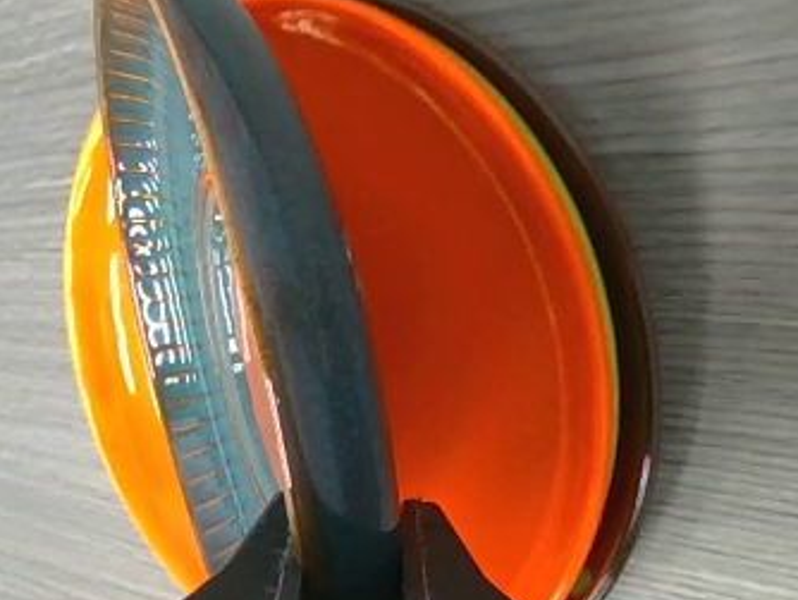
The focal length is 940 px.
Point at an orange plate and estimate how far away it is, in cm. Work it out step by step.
Location: (476, 264)
Endpoints: (379, 7), (567, 595)
Apparent size = sqrt((567 - 379)**2 + (595 - 7)**2) = 617 px
Physical size ~ 11.0 cm
Depth = focal length * physical size / apparent size = 940 * 11.0 / 617 = 16.8 cm
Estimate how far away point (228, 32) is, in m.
0.112
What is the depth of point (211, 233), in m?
0.197
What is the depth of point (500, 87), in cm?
18.0
